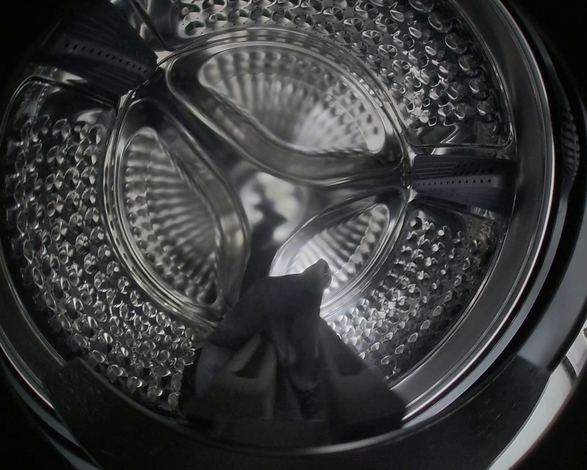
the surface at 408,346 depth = 17.6 cm
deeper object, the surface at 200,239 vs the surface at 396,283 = the surface at 396,283
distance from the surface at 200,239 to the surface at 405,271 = 33.7 cm
